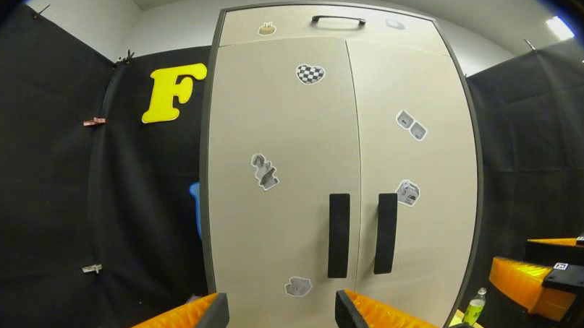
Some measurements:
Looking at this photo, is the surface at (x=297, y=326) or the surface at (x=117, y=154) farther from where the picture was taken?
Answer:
The surface at (x=117, y=154).
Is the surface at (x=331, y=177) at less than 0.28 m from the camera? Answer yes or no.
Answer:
No.
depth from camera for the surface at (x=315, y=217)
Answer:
About 0.360 m.
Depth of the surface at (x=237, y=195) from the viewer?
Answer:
About 0.375 m.
